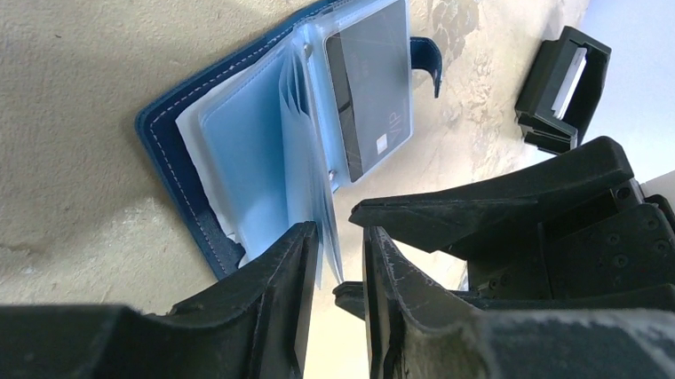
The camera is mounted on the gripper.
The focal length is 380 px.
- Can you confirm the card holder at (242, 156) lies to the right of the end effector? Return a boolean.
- False
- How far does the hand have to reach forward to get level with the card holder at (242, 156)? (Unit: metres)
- 0.027 metres.
